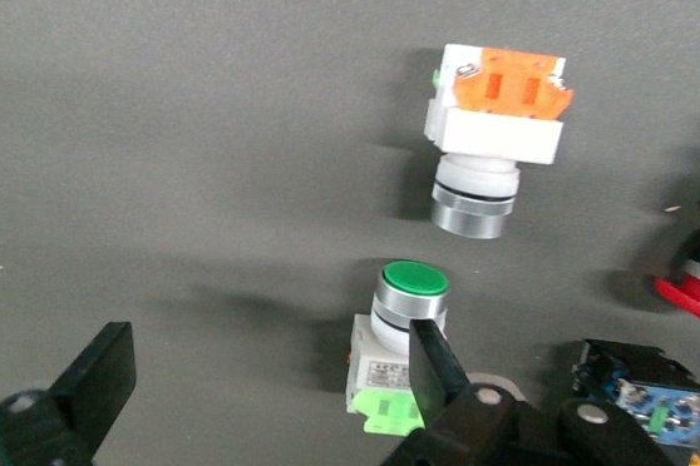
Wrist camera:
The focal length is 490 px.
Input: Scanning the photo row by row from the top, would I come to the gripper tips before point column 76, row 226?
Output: no
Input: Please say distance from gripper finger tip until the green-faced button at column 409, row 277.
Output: 5.7 cm
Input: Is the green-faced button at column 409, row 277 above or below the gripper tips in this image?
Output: above
